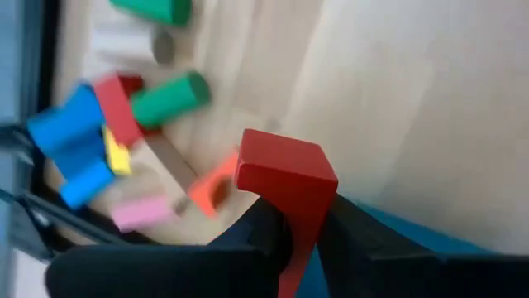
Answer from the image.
Check the length of the green cylinder at pixel <159, 103>. Roughly is fine. Tell me briefly.
Answer: Around 7 cm long.
Is the width of the green cylinder at pixel <159, 103> above 1 cm?
Answer: Yes.
